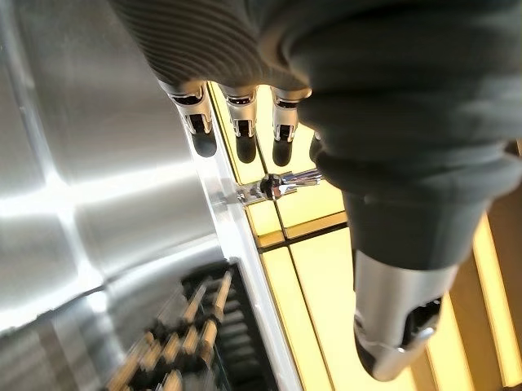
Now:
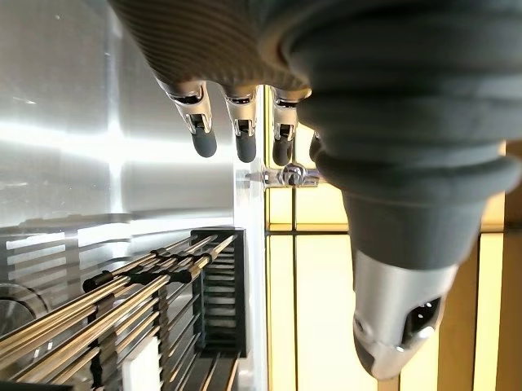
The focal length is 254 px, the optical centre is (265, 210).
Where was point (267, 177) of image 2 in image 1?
[242, 196]
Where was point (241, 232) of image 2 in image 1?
[236, 264]
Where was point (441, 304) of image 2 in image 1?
on the gripper
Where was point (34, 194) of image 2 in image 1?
out of view
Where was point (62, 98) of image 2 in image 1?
out of view
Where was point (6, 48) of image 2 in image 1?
out of view
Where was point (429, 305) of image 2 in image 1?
on the gripper
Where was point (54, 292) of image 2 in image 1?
out of view
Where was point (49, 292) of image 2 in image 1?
out of view
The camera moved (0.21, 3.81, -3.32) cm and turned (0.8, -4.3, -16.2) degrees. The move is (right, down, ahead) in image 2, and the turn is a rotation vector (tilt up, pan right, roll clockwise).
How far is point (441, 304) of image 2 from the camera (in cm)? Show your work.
Match in image 1: it moves with the camera, so can't triangulate
Depth ~ 6.9 cm
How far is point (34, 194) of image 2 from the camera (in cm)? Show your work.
Match in image 1: out of view, so can't triangulate
Depth ~ 30.2 cm
